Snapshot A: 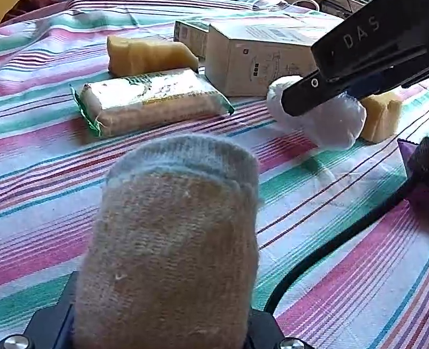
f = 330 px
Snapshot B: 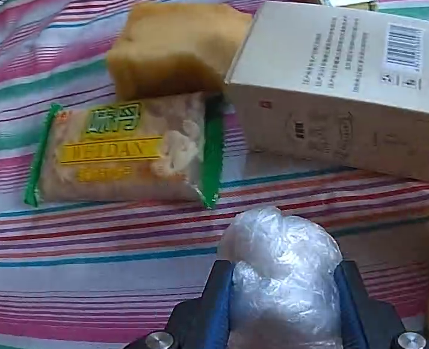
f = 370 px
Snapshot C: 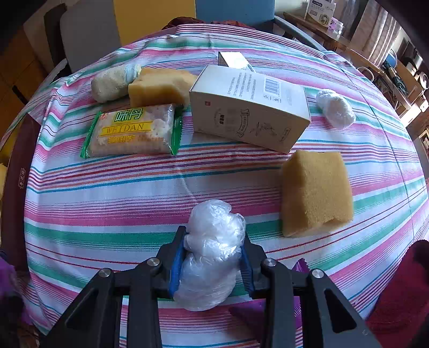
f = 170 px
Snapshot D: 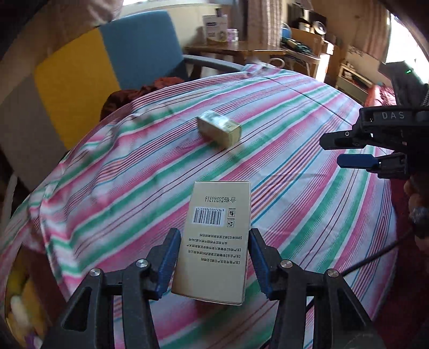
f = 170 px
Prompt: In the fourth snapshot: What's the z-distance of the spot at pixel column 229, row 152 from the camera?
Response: The camera is 24.1 cm from the spot at pixel column 229, row 152.

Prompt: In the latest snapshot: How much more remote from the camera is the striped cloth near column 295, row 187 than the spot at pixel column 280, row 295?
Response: 14.0 cm behind.

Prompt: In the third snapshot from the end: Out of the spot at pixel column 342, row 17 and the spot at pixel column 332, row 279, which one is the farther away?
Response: The spot at pixel column 342, row 17.

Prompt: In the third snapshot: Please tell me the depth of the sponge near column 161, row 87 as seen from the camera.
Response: Its depth is about 13.7 cm.

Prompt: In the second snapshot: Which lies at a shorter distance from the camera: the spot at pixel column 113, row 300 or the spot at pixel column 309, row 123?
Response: Should be the spot at pixel column 309, row 123.

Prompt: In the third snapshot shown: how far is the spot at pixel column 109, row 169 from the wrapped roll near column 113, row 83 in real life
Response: It comes to 11.3 cm.

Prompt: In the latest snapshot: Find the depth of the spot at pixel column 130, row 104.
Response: Its depth is about 29.7 cm.

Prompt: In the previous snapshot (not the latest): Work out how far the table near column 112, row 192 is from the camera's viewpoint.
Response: 13.3 cm.

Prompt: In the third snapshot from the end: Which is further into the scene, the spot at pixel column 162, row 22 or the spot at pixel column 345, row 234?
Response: I think the spot at pixel column 162, row 22.

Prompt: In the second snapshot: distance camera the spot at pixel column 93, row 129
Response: About 18.4 cm.

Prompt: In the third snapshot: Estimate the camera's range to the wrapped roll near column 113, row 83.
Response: About 14.7 cm.

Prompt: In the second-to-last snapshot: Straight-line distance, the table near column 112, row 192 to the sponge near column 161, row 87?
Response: 11.3 cm

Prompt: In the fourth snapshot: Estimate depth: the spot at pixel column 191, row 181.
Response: The depth is 21.3 cm.

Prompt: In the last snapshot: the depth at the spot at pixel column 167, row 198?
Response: Depth: 20.0 cm.

